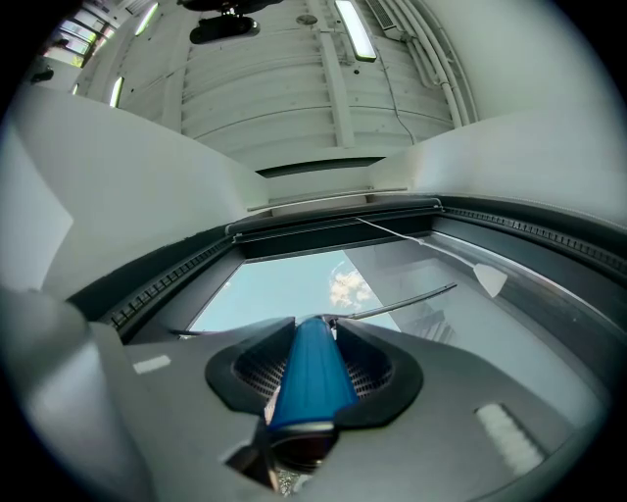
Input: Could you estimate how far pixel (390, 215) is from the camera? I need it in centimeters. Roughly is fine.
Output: Its depth is about 38 cm.
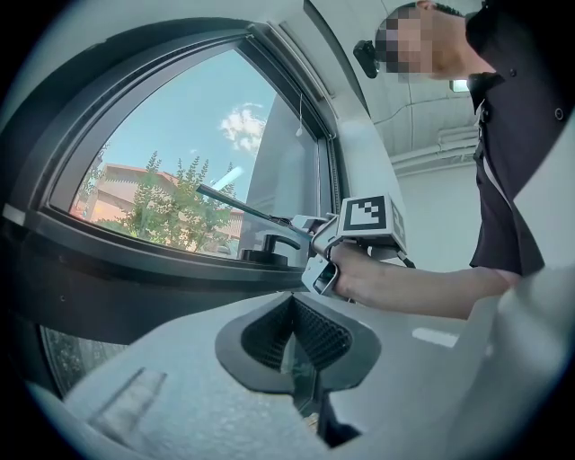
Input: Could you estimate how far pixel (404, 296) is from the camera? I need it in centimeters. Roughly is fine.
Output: Its depth is about 12 cm.
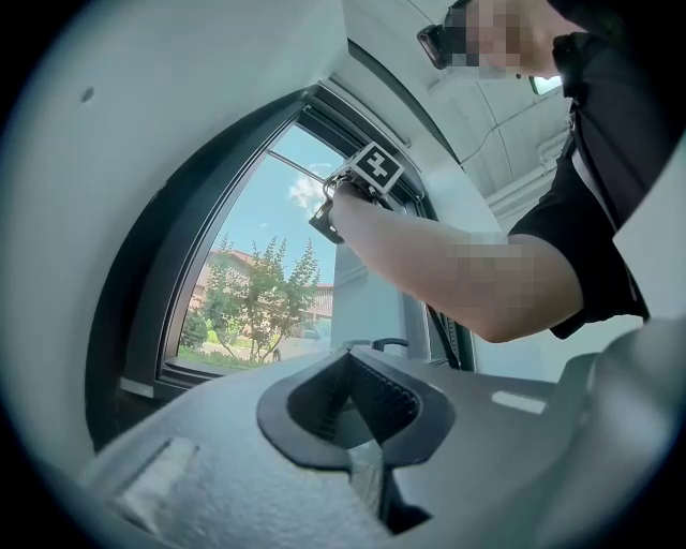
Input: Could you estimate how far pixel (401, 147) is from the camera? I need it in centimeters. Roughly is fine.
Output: Its depth is about 72 cm.
